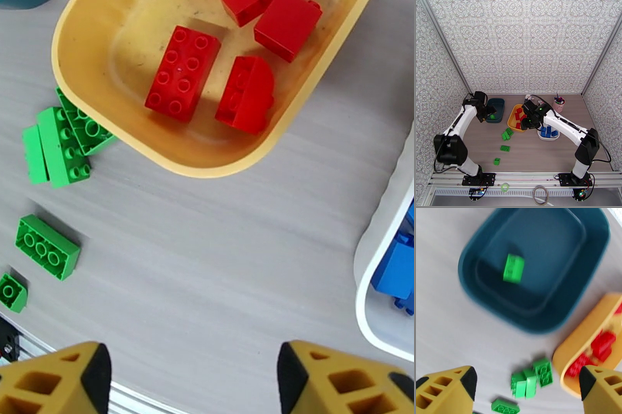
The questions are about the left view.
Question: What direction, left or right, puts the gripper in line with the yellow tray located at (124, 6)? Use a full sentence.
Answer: In this image, the yellow tray located at (124, 6) sits on the gripper's left.

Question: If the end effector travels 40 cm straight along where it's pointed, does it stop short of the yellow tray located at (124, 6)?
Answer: no

